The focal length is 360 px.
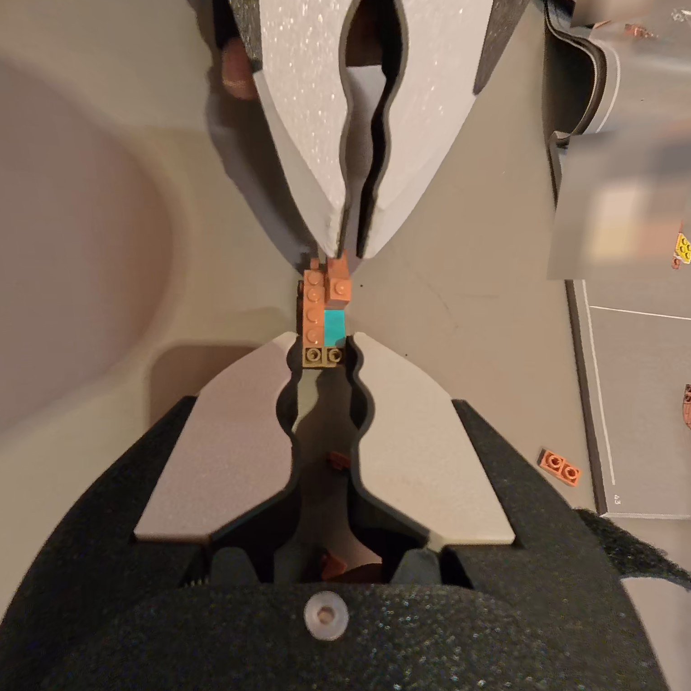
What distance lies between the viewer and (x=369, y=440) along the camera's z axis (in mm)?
82

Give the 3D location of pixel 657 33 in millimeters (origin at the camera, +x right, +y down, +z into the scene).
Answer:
(195, -195, 252)

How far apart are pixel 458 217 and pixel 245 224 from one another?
0.341 ft

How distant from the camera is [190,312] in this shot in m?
0.146

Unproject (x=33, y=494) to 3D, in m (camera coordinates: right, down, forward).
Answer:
(-0.106, 0.051, 0.116)

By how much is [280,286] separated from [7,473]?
119 mm

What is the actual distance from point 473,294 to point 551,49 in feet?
0.589

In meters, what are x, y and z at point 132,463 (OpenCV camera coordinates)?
(-0.044, 0.025, 0.072)

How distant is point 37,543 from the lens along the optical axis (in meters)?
0.112

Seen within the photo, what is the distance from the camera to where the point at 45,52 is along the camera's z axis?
0.166m

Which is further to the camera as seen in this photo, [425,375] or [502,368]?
[502,368]

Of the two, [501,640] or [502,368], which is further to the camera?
[502,368]

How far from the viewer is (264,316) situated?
152 mm

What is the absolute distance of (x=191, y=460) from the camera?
0.242ft

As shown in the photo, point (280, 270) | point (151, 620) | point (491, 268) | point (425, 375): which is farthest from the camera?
point (491, 268)

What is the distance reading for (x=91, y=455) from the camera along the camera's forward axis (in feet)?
0.403

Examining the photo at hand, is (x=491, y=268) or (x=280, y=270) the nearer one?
(x=280, y=270)

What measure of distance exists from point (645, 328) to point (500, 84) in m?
0.156

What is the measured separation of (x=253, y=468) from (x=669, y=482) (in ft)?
0.617

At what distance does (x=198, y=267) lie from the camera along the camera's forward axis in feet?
0.499

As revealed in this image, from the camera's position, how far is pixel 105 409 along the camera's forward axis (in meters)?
0.128

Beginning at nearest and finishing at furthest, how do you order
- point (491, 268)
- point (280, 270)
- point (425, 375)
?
point (425, 375) < point (280, 270) < point (491, 268)

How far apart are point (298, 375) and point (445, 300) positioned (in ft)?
0.284
